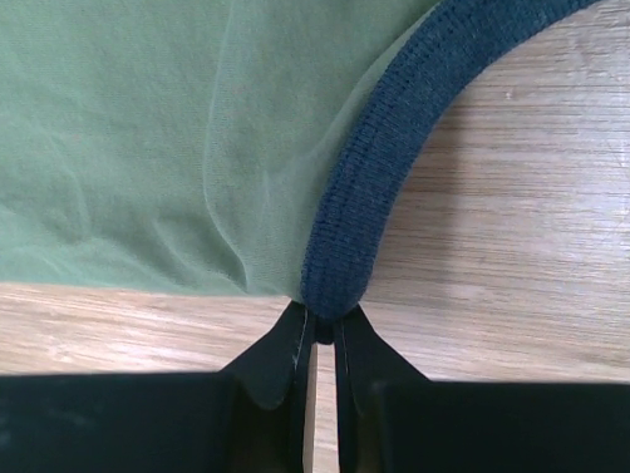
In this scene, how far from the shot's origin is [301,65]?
0.127m

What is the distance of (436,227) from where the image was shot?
0.452ft

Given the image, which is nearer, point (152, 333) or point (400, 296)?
point (400, 296)

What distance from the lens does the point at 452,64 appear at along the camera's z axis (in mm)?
111

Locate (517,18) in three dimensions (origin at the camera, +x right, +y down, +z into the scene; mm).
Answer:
(44, -47, 105)

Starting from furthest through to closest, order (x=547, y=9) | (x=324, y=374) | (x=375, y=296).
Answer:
1. (x=324, y=374)
2. (x=375, y=296)
3. (x=547, y=9)

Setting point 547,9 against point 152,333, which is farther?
point 152,333

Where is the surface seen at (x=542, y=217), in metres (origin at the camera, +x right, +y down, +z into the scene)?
(0.060, -0.005, 0.127)

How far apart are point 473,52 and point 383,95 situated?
0.022 metres

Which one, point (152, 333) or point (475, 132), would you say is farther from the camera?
point (152, 333)

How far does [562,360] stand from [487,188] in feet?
0.195

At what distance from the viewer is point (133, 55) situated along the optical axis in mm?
142

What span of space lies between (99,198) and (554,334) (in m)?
0.150

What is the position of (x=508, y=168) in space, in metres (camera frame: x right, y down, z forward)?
(0.050, -0.017, 0.125)

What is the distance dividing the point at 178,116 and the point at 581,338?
0.440ft

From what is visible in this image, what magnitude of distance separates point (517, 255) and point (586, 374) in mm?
45

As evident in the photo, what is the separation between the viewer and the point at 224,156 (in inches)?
5.70

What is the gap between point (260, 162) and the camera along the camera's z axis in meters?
0.142

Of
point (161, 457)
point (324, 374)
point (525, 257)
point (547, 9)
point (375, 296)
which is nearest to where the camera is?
point (161, 457)

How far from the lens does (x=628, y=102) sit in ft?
0.361

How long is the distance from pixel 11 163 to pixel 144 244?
0.177 feet

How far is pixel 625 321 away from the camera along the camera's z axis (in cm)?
13.2

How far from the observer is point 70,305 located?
199 millimetres
